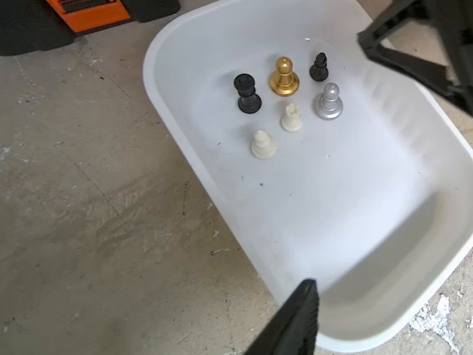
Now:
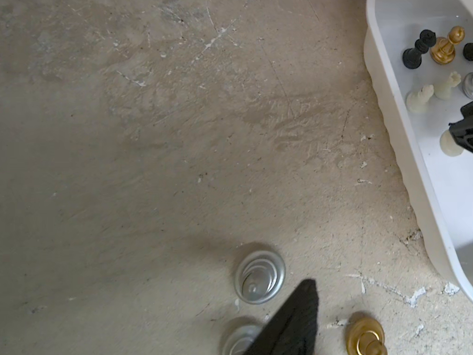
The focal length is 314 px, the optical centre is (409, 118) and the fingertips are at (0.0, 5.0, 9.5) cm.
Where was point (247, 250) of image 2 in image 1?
out of view
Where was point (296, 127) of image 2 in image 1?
[123, 224]
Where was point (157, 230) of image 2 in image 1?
out of view
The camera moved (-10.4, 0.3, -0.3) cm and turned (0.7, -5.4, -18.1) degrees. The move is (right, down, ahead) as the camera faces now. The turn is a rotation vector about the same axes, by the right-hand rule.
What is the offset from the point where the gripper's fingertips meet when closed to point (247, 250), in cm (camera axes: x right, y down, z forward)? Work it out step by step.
In image 1: out of view, so can't triangulate
Estimated depth ≈ 20.5 cm
Right of the camera ≈ -10.5 cm
Down from the camera ≈ 8.1 cm
Offset = (right, down, depth) - fingertips = (-10.5, 8.1, 20.5) - (0.0, 5.0, 9.5) = (-10.5, 3.1, 11.0) cm
If I closed now, would that point be between the fingertips? no
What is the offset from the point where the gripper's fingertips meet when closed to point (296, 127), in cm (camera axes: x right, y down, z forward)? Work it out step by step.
In image 1: (123, 224)
Lens distortion: small
Without the rotation = (123, 224) rotated by (-0.7, 5.4, 18.1) degrees = (155, 137)
Parallax in x = 155 - 296 = -141 px
Pixels from centre = 155 - 409 = -254 px
Depth = (focal length * move right - pixels from centre * move ahead) / parallax = (314 * (-10.4) - (-254) * (-0.3)) / (-141) = (-3265.6 - 76.2) / (-141) = -3341.8 / (-141) = 23.7 cm
Right of the camera = (x - centre x) * depth / focal length = (296 - 409) * 23.7 / 314 = -8.5 cm
Down from the camera = (y - centre y) * depth / focal length = (127 - 118) * 23.7 / 314 = 0.7 cm
Offset = (right, down, depth) - fingertips = (-8.5, 0.7, 23.7) - (0.0, 5.0, 9.5) = (-8.5, -4.3, 14.2) cm
If I closed now, would that point be between the fingertips? no
